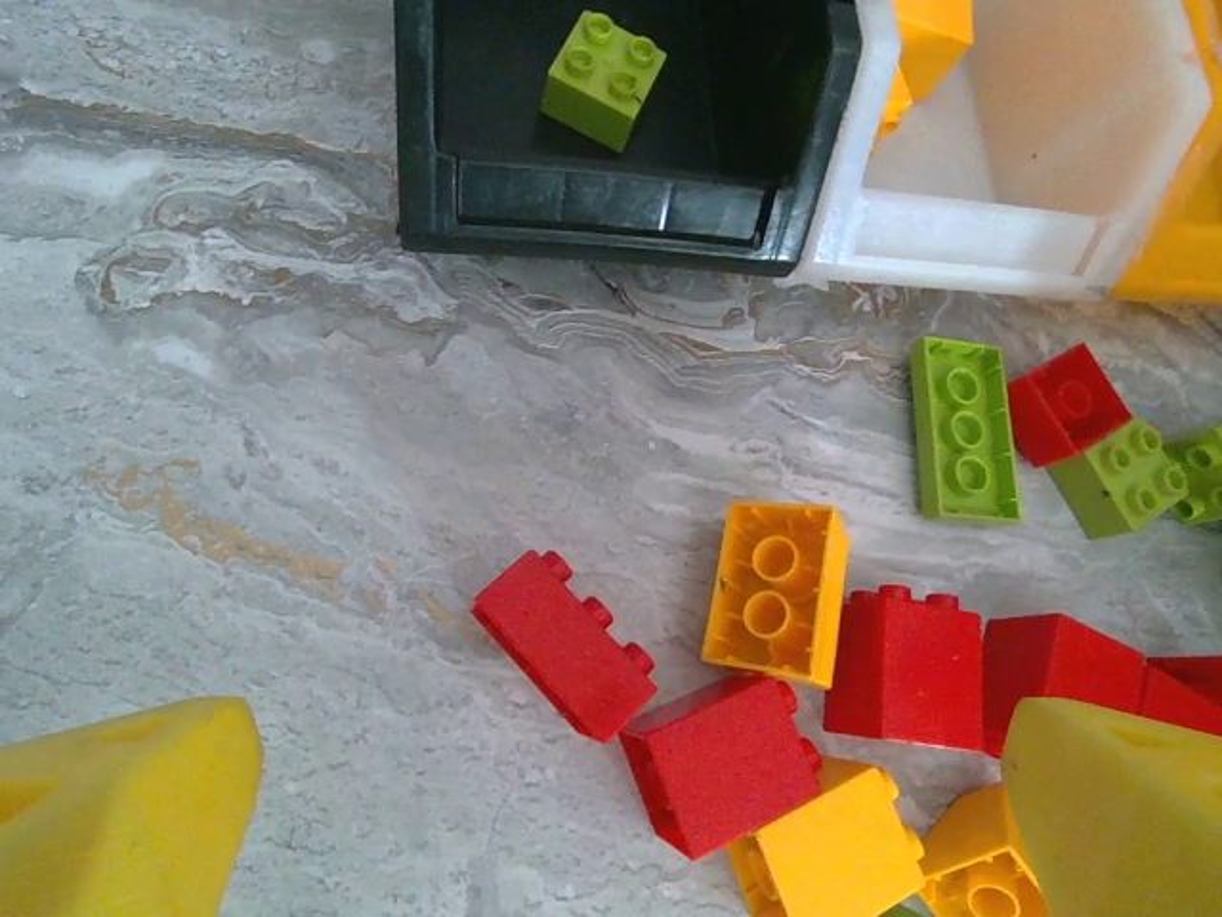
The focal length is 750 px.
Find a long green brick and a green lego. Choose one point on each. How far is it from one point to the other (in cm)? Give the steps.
Long green brick: at (961, 425), depth ~ 25.9 cm
Green lego: at (606, 77), depth ~ 24.7 cm
Difference in the image plane ~ 16.8 cm
Depth difference = 25.9 - 24.7 = 1.2 cm
Distance = sqrt(difference in the image plane**2 + depth difference**2) = sqrt(16.8**2 + 1.2**2) = 16.8 cm
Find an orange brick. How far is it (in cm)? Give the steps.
Position in the image: (774, 593)
Edges: (714, 577), (843, 601)
Span in pixels = sqrt((843 - 714)**2 + (601 - 577)**2) = 131 px
True span ~ 3.6 cm
Distance from the camera = focal length * true span / span in pixels = 750 * 3.6 / 131 = 20.6 cm
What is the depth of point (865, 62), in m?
0.201
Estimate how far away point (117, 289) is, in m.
0.212
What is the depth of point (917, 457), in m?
0.256
